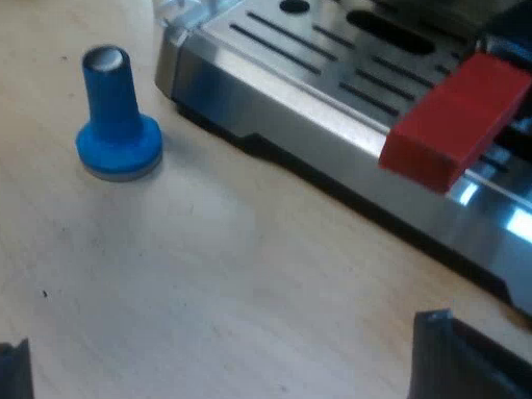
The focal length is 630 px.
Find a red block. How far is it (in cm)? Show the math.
Location: (445, 134)
Opposite edges: (427, 94), (484, 148)
Size in pixels = √((484 − 427)² + (148 − 94)²) = 79 px
Actual size ≈ 2.3 cm
Distance = focal length × actual size / size in pixels = 630 × 2.3 / 79 = 18.3 cm
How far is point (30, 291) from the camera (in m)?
0.33
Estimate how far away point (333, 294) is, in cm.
32.9
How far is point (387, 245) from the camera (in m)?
0.35
